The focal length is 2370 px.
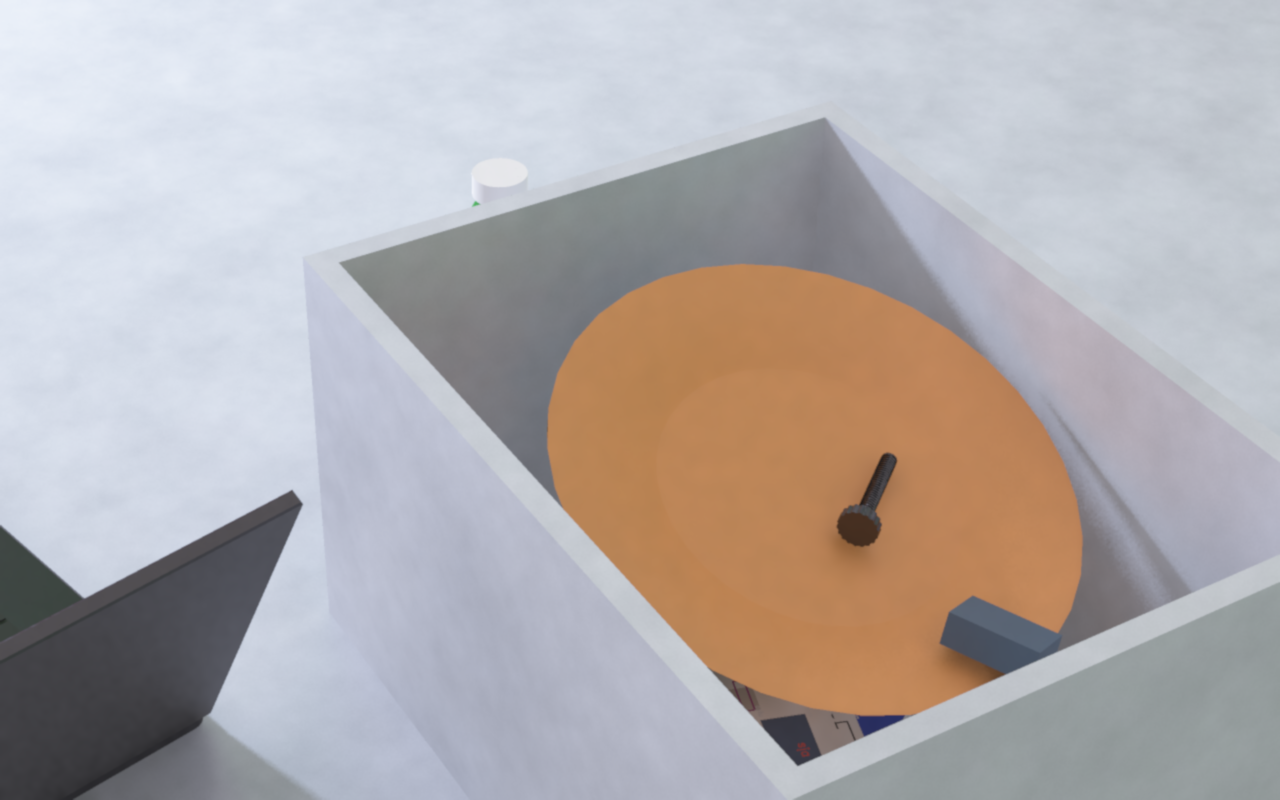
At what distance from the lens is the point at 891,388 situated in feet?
3.66

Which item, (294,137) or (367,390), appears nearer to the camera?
(367,390)

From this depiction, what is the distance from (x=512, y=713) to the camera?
1042mm

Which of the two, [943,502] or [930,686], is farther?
[943,502]

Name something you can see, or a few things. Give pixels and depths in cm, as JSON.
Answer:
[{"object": "bolt", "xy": [864, 515], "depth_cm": 103.7}]

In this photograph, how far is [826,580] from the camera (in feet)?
3.39

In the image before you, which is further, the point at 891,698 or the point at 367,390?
the point at 367,390

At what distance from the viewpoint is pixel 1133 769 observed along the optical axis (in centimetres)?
94.7

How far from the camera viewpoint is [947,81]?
170.4 cm

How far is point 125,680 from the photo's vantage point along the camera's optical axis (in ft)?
3.38

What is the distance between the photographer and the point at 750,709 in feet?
3.72

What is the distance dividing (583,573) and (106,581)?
41.3cm

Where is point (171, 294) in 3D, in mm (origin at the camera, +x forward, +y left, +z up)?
(1464, 289, 65)

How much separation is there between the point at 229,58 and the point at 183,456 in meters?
0.47

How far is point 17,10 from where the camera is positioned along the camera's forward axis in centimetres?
176.0

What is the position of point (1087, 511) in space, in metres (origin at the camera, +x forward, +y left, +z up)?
(1.122, -0.212, -0.053)

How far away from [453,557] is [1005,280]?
0.29 m

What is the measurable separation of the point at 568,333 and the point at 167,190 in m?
0.47
